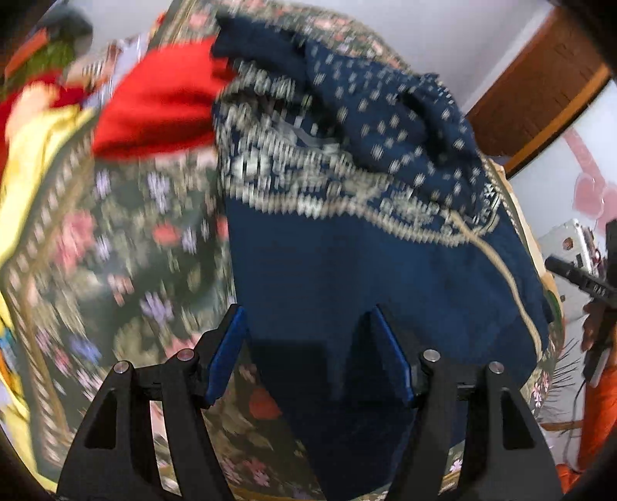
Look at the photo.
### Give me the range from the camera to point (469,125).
approx. 21 cm

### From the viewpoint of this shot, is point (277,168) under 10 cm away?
no

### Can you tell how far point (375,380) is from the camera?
approx. 11 cm

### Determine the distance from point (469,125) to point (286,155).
approx. 22 cm

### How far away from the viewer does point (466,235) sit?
approx. 20 cm

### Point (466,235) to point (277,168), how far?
approx. 19 cm

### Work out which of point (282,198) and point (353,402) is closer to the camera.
point (353,402)

